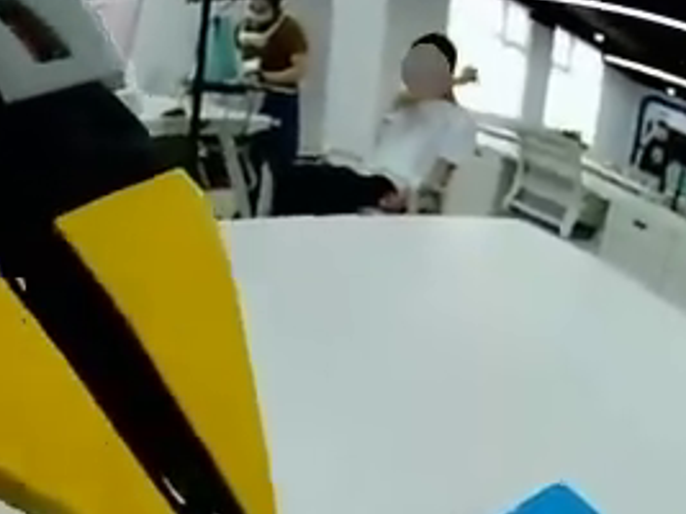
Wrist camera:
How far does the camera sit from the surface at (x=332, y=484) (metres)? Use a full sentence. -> Looking through the camera, the surface at (x=332, y=484) is about 0.333 metres away.
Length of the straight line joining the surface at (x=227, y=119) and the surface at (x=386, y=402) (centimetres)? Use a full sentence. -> The distance of the surface at (x=227, y=119) from the surface at (x=386, y=402) is about 193.3 centimetres.
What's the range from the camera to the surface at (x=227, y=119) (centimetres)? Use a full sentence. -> From where the picture was taken, the surface at (x=227, y=119) is about 217.6 centimetres away.
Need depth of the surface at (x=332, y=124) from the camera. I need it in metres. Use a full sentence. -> Looking through the camera, the surface at (x=332, y=124) is about 4.137 metres away.
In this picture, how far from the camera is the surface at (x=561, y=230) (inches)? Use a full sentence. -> The camera is separated from the surface at (x=561, y=230) by 112.1 inches.
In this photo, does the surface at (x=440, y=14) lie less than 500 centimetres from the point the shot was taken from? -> Yes.
